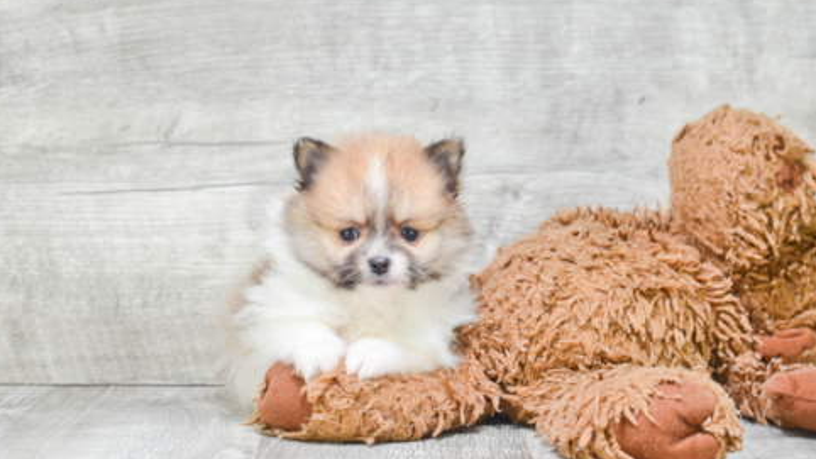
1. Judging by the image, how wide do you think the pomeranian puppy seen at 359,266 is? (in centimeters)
around 14.0 centimeters
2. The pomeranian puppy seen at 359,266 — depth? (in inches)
around 35.4 inches
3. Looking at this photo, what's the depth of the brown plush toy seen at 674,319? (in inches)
around 36.9 inches
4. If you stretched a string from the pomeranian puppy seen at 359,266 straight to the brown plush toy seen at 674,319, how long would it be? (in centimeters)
around 19.7 centimeters
